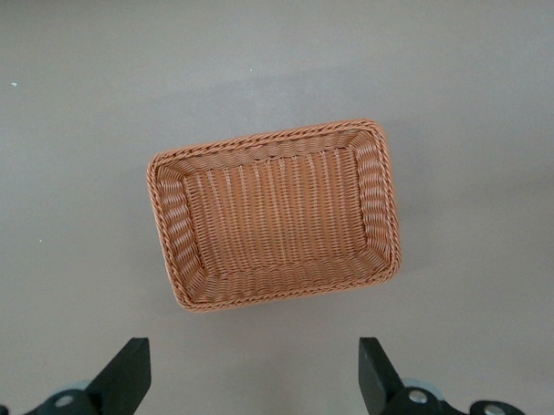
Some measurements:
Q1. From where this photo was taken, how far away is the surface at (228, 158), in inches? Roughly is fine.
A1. Roughly 21 in from the viewpoint.

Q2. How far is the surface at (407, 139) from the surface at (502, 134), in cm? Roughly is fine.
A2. Approximately 15 cm.

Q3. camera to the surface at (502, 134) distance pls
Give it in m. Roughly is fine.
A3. I'd say 0.56 m.

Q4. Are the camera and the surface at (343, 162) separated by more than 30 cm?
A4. yes

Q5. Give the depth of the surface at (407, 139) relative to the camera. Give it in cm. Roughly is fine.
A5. I'd estimate 55 cm.

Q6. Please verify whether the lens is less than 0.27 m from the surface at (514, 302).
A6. no

